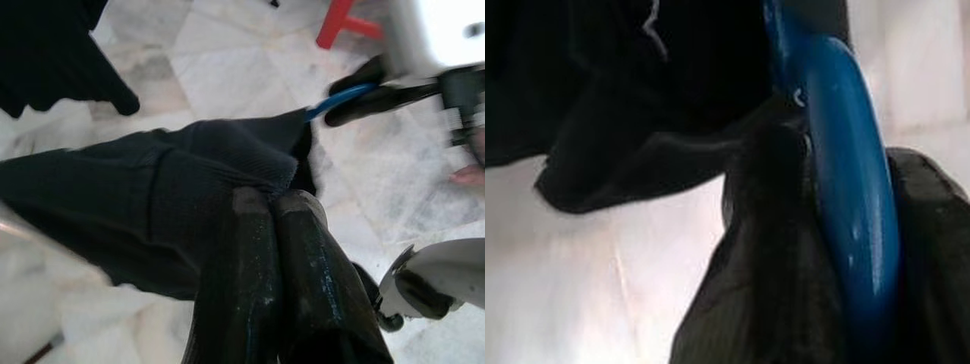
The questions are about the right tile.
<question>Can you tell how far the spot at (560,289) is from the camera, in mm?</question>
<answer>approx. 703mm</answer>
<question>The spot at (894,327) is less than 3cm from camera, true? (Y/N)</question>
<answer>N</answer>
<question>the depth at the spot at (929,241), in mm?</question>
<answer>approx. 65mm</answer>
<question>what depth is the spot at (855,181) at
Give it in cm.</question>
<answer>approx. 6.9cm</answer>
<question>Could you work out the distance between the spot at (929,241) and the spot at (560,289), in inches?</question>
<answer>approx. 26.7in</answer>
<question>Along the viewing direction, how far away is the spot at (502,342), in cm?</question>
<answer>approx. 66.9cm</answer>
